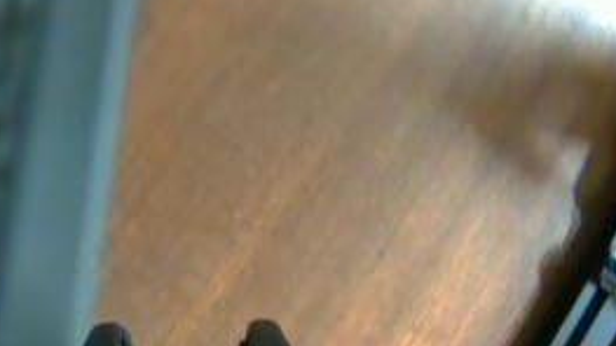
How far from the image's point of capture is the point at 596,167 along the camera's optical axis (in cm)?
43.6

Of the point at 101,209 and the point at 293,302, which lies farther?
the point at 293,302

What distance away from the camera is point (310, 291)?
41.2cm

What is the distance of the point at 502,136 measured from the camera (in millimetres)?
428

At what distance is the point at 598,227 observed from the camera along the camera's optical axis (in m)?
0.44

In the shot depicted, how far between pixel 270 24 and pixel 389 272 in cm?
14.7

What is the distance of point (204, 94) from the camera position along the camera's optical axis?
403mm

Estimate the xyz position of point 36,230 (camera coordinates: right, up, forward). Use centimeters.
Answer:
(-4.5, -1.0, 12.4)

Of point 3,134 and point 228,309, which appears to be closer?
point 3,134

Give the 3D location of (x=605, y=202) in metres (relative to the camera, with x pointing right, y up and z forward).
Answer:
(0.161, -0.015, 0.437)

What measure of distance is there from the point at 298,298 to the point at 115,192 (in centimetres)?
11.1

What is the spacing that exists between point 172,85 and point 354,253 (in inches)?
5.21

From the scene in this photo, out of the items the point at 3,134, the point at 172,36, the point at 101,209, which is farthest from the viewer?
the point at 172,36

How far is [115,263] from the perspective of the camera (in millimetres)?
396

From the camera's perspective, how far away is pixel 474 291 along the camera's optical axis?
0.43 m

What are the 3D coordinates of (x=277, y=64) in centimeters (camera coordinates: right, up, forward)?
(-1.7, 5.9, 40.9)

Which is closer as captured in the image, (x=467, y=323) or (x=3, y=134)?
(x=3, y=134)

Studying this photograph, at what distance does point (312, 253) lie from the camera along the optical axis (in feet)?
1.35

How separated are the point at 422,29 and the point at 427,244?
0.12 metres

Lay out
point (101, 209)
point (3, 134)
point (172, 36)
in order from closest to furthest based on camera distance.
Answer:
point (101, 209)
point (3, 134)
point (172, 36)

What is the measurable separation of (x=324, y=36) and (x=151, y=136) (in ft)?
0.35

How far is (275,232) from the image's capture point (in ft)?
1.34

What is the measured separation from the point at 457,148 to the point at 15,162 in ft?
1.07
